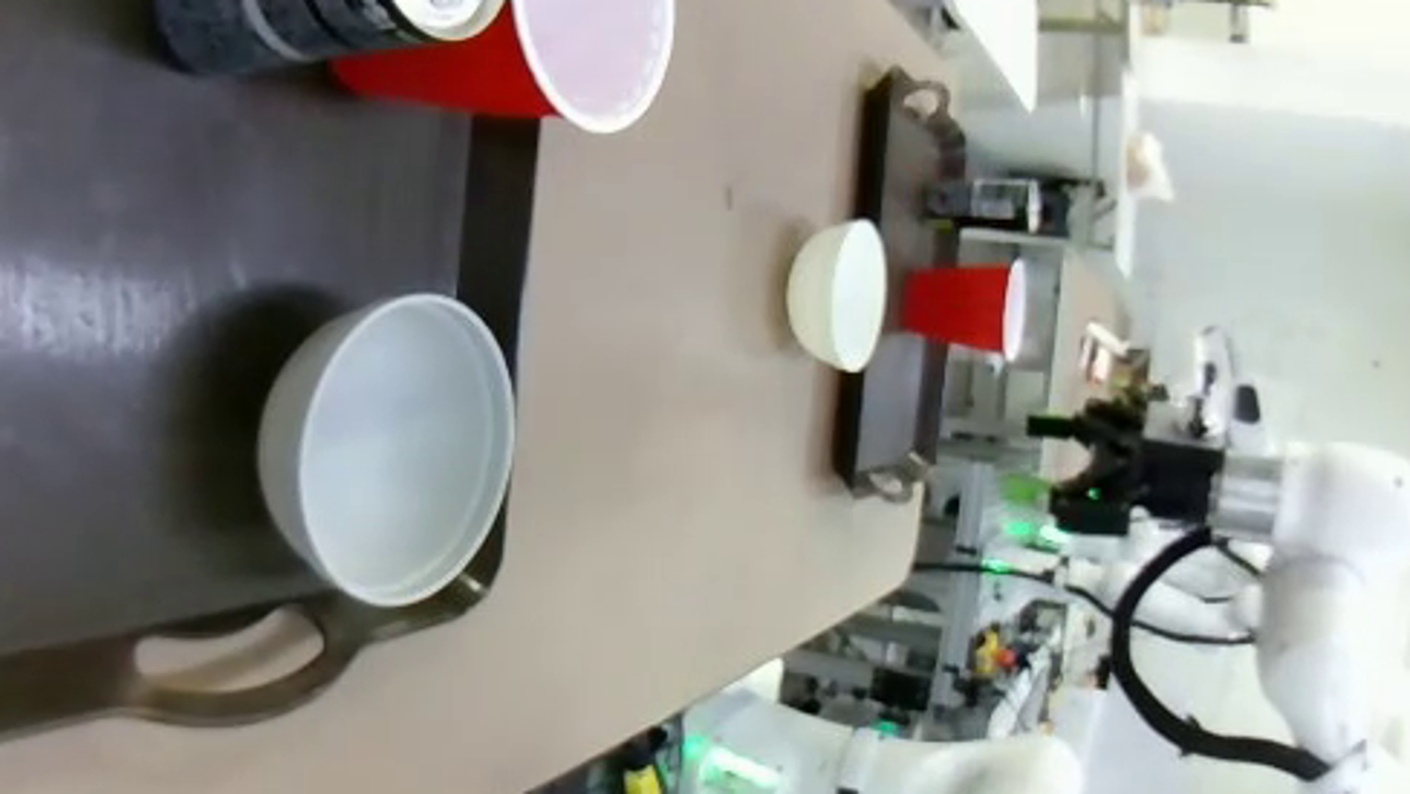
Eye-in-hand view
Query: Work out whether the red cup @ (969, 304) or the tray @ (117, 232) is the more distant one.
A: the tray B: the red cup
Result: B
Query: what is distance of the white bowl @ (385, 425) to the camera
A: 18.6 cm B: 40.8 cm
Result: B
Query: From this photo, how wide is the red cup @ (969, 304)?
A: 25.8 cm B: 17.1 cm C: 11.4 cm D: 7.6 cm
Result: D
